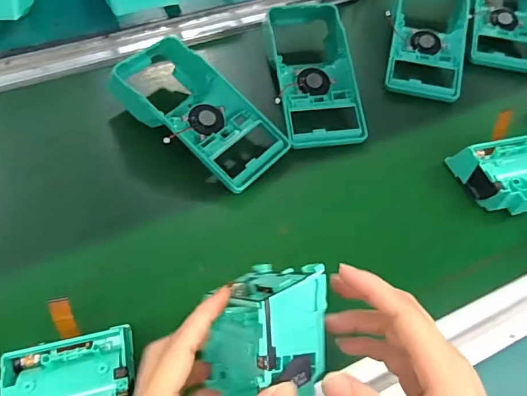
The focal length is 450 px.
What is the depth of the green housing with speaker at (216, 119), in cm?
43.6
